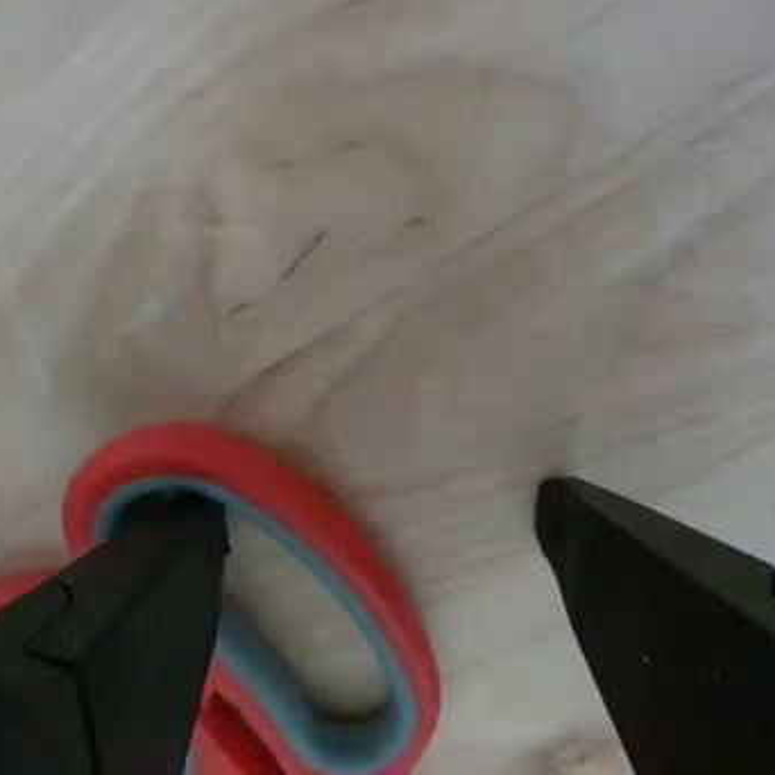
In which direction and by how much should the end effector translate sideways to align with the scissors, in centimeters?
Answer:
1.8 centimetres left
